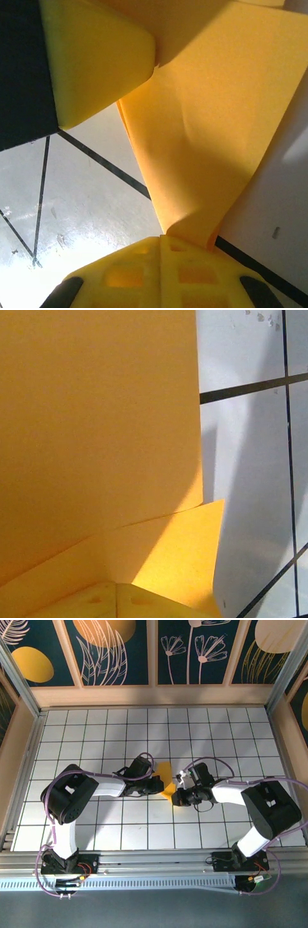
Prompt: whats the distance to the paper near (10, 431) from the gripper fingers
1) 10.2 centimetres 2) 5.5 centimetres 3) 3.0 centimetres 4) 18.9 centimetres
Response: 2

